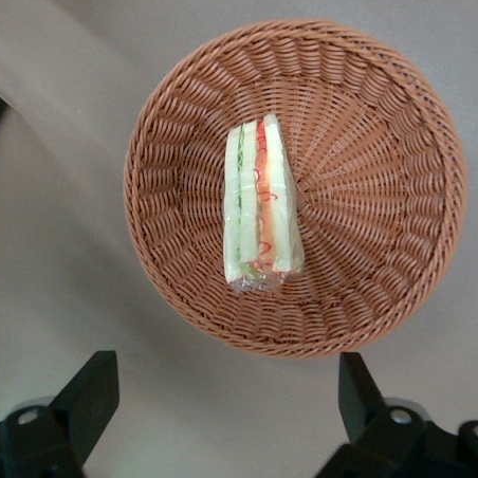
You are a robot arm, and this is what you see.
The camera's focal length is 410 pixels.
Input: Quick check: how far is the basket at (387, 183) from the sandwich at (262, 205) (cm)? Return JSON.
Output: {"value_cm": 13.0}
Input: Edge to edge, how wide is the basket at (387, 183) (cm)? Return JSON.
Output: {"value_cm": 29.2}
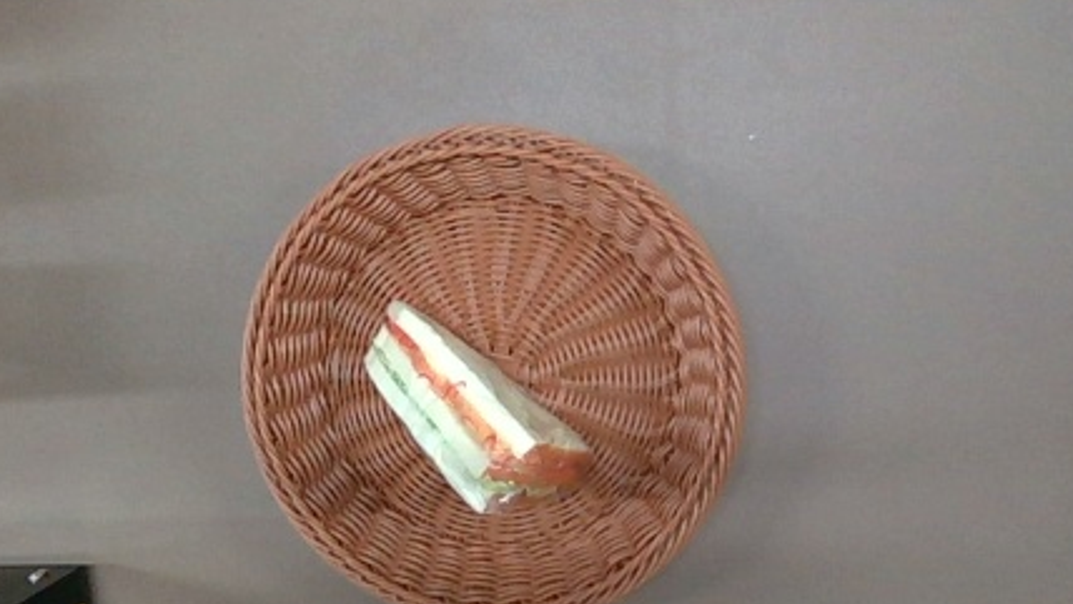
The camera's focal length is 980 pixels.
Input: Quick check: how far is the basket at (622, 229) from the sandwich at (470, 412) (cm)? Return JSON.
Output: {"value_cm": 14.5}
